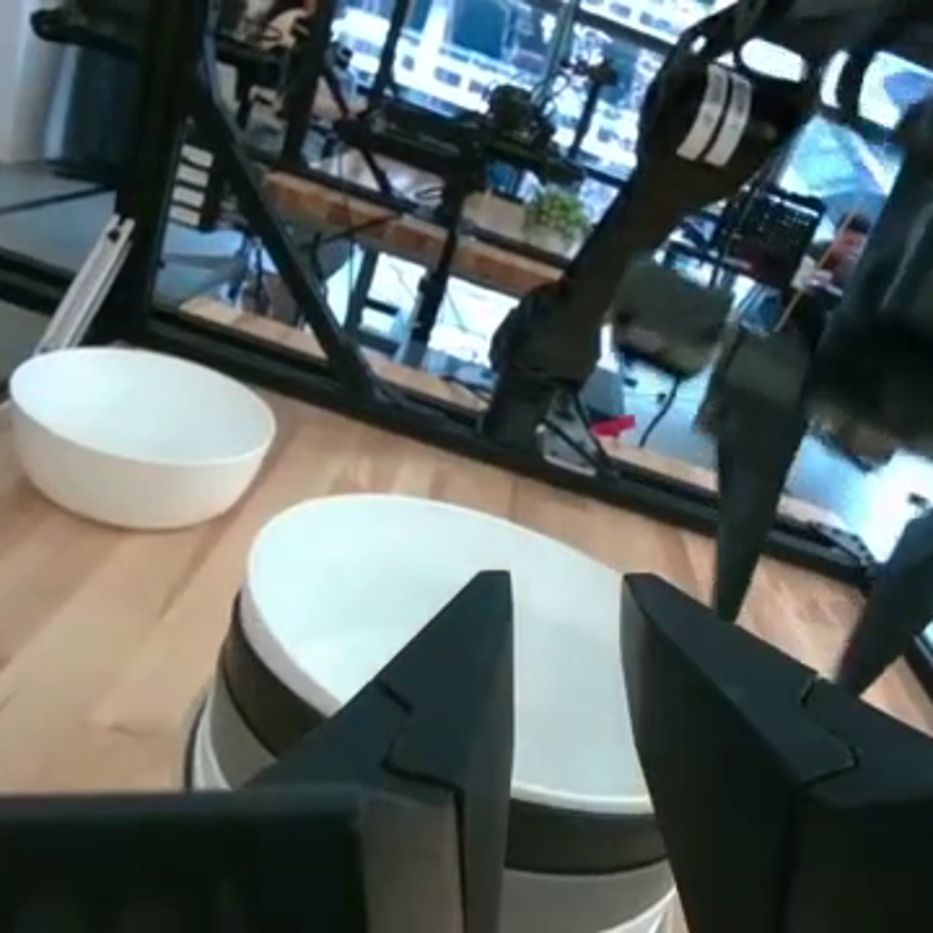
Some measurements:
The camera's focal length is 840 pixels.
I need the approach-axis distance from the fingertips to the top white bowl at (364,558).
A) 70 millimetres
B) 120 millimetres
Answer:
B
Relative to the hand, does the top white bowl at (364,558) fall on the left or right?
A) right
B) left
Answer:
B
